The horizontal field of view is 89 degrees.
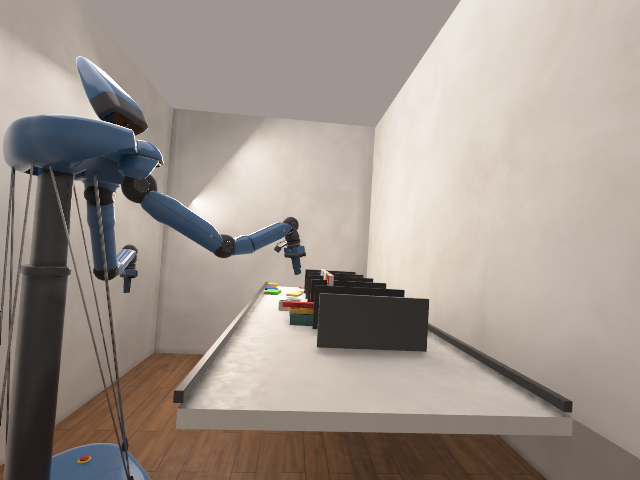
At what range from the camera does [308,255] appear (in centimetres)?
363.1

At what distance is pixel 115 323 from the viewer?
2.66 m

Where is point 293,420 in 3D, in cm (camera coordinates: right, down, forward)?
(-5.5, 37.2, 67.0)

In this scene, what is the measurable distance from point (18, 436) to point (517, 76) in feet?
6.88

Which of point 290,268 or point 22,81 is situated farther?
point 290,268

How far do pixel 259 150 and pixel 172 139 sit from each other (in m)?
0.94

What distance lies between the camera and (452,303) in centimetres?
158.7

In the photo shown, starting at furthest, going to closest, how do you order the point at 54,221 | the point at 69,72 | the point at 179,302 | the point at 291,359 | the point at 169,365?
1. the point at 179,302
2. the point at 169,365
3. the point at 69,72
4. the point at 54,221
5. the point at 291,359

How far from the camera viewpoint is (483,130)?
4.641ft

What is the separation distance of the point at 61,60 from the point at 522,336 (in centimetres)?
269.7

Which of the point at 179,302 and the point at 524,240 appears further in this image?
the point at 179,302

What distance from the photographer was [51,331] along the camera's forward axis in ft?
3.52

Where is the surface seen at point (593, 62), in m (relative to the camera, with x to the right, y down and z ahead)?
(0.753, -0.489, 0.896)

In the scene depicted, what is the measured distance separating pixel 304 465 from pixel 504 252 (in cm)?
154.9

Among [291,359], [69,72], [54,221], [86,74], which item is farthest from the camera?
[69,72]

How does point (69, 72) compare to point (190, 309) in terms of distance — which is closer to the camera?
point (69, 72)

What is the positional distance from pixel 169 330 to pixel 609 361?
11.871 ft

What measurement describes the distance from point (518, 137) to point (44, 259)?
169.0 cm

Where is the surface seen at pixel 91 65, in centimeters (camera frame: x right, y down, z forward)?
(-84.0, -64.1, 119.5)

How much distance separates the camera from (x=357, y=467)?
71.47 inches

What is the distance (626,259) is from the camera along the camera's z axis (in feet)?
2.54

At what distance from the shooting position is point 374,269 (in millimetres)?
3134

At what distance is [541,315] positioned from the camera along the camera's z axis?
1.02 metres
